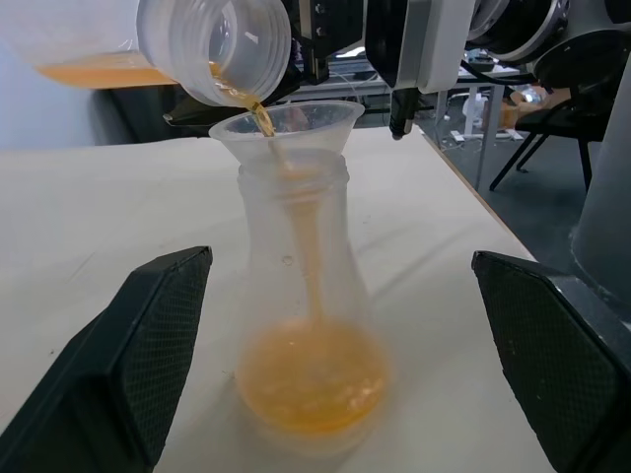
- So how far away from us is the point at [342, 420] in this picture, in centimeters?
- About 18.7 cm.
- Who's closer to the camera, the point at [215, 416] or the point at [98, 333]?
- The point at [98, 333].
- Please compute the straight-line distance between the point at [491, 292] and the point at [389, 273]. Report lengths in centimeters.
- About 20.0 cm.
